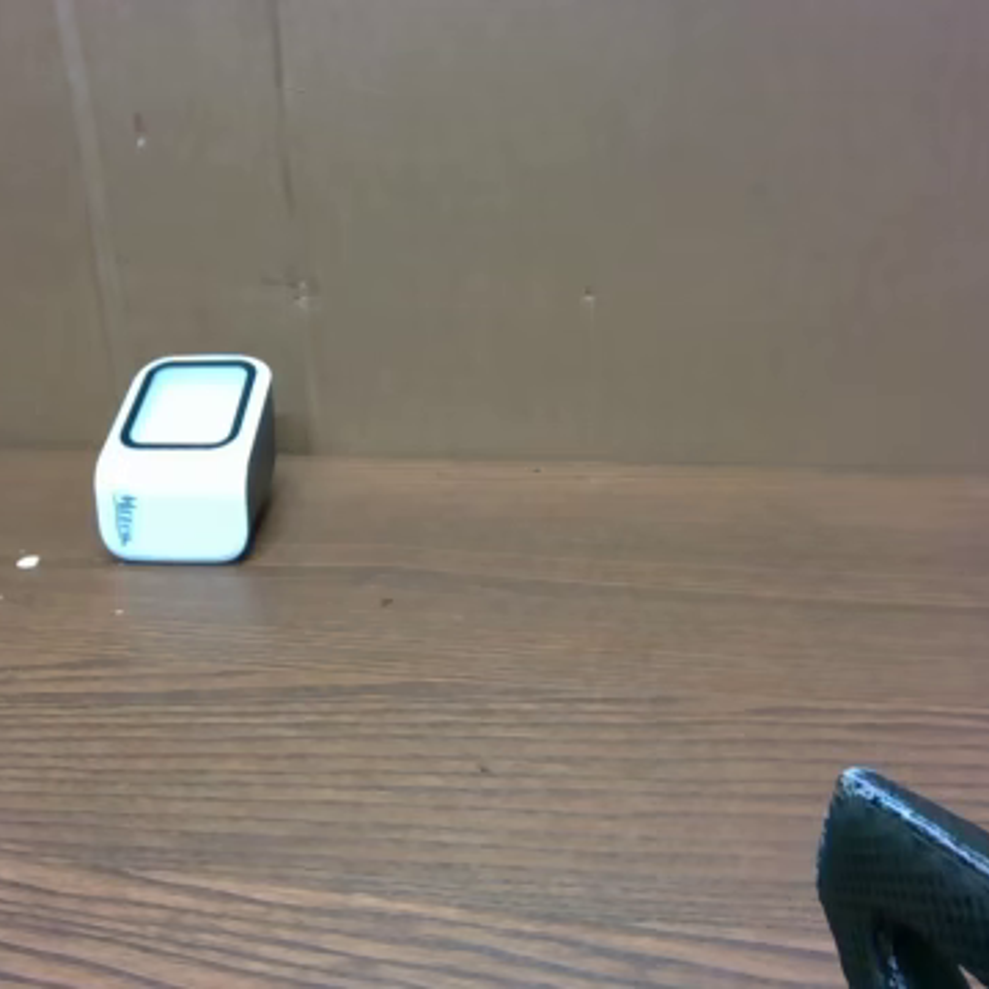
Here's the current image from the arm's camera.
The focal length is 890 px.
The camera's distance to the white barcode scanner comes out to 51.3 centimeters.
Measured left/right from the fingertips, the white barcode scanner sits 11.6 centimeters to the left.
